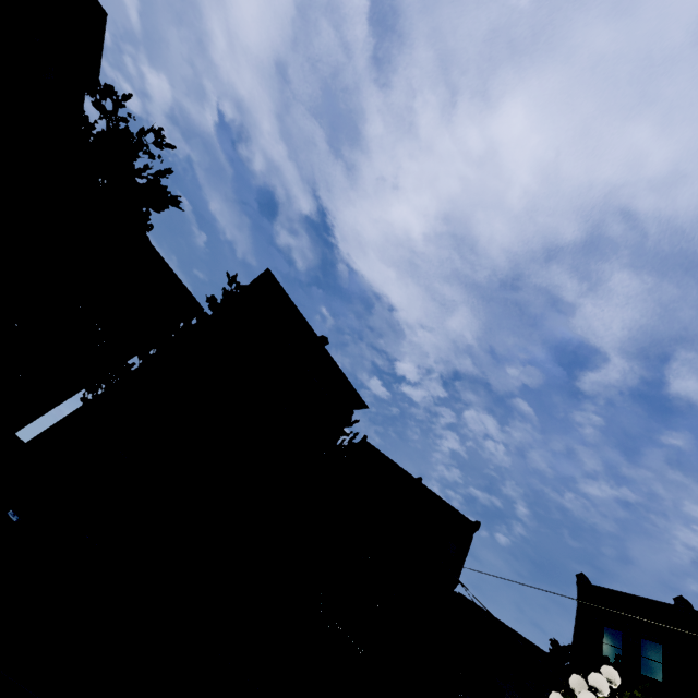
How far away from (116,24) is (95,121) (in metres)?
94.9

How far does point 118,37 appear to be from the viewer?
2926 inches

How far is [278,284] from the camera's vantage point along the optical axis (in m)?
22.5

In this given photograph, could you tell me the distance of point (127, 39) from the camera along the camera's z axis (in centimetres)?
7519

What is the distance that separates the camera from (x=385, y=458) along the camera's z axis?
26.0 m

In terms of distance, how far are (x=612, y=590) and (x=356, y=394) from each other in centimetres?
2035

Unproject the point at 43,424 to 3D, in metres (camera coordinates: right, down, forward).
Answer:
(-60.26, 14.93, 68.75)

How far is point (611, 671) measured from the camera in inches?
206

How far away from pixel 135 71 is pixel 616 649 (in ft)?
380

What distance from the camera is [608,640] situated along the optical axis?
68.5 ft

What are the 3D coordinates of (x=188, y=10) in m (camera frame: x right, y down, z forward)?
(-36.07, -75.93, 78.25)

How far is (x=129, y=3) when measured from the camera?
73.6 meters

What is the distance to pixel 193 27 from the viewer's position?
261 ft

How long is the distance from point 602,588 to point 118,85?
11246cm

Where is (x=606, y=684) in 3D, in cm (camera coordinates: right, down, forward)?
(364, 473, 493)

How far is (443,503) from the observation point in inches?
993
